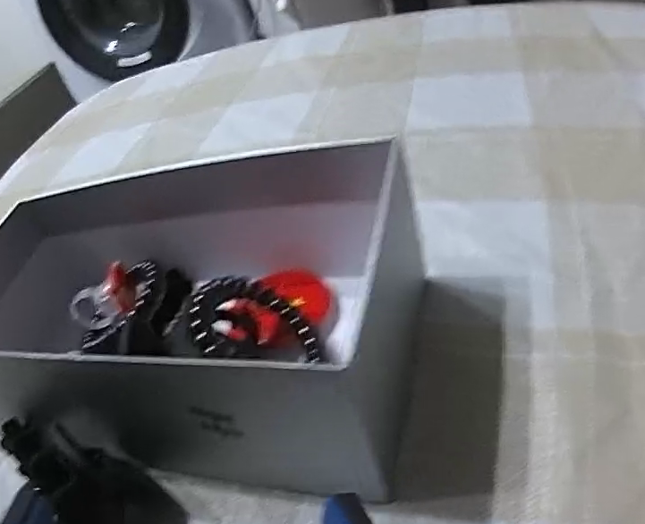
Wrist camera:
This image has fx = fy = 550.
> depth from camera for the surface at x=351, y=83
I'd estimate 39.2 centimeters.
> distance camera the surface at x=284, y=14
Close to 130.6 centimeters.
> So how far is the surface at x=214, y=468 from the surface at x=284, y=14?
Close to 133.7 centimeters.
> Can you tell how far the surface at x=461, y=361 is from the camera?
Roughly 18.8 centimeters from the viewpoint.
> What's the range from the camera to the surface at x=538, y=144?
The surface at x=538, y=144 sits about 27.7 centimeters away.
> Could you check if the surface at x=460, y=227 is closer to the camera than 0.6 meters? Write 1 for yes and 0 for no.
1
